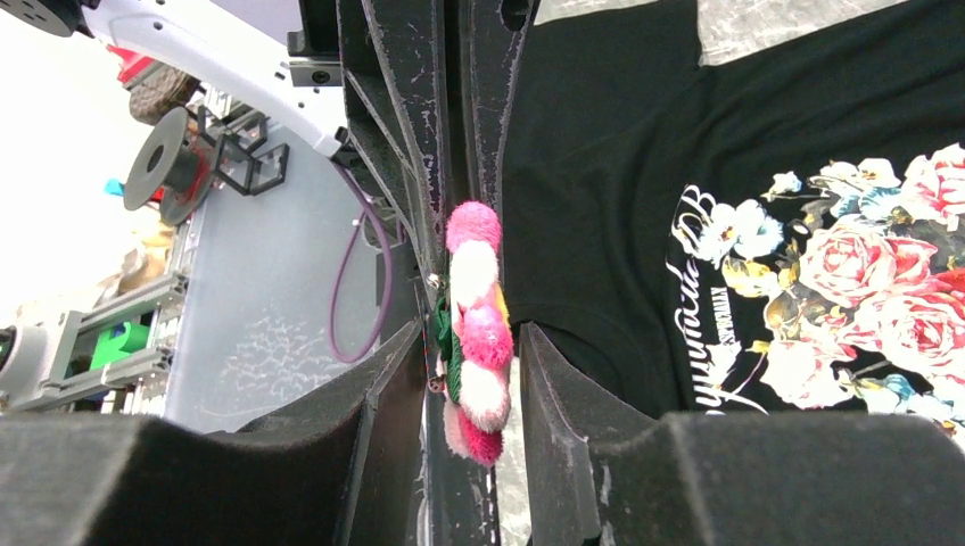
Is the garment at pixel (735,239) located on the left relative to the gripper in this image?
No.
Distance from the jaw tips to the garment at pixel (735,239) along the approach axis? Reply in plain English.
Counting only the direction the gripper points, the garment at pixel (735,239) is ahead of the jaw tips by 7.4 inches.
